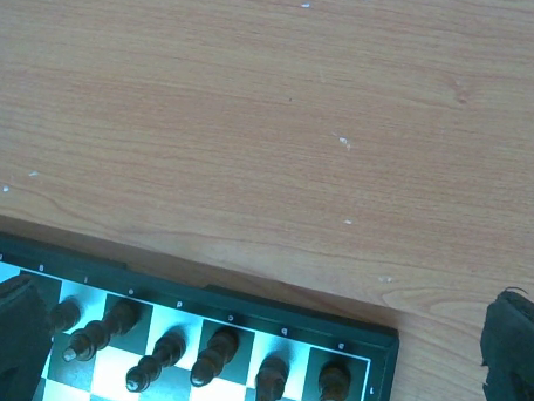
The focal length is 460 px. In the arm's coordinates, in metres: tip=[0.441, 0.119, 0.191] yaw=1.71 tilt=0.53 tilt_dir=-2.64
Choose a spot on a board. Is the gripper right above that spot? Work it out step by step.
Board: at (81, 395)
Where the gripper would land: (331, 220)
Offset right in the image: about -0.152 m
Offset up in the image: about -0.110 m
Image right, in the arm's axes = (cos(yaw), sin(yaw)) = (cos(1.71), sin(1.71)) = (-0.139, 0.990)
Image up, in the arm's axes = (-sin(yaw), cos(yaw)) = (-0.990, -0.139)
Move = offset right * image right + offset up * image up = -0.152 * (-0.139, 0.990) + (-0.110) * (-0.990, -0.139) = (0.130, -0.135) m
Target = tip + move = (0.441, 0.119) + (0.130, -0.135) = (0.571, -0.016) m
Distance to move = sqrt(0.130^2 + (-0.135)^2) = 0.187 m
Lined up (within 0.02 m)? 0.187 >= 0.02, so no
